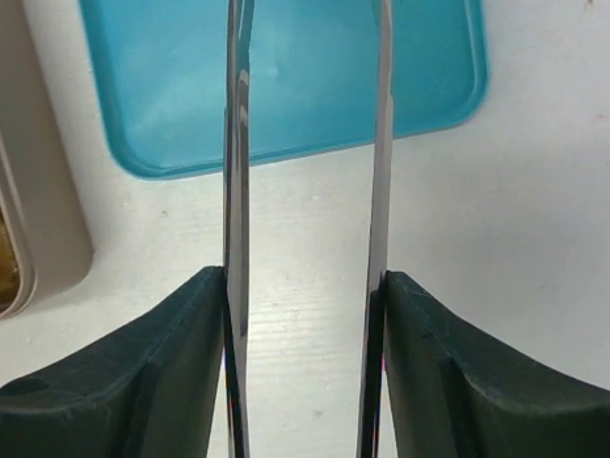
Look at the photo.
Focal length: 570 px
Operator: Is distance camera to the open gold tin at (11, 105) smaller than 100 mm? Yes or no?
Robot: no
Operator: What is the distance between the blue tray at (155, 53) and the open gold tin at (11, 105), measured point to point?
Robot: approx. 71 mm
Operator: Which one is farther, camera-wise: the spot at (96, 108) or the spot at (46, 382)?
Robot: the spot at (96, 108)
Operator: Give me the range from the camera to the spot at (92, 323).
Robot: approx. 302 mm
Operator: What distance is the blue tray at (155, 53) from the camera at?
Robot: approx. 279 mm
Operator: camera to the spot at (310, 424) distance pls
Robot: approx. 300 mm
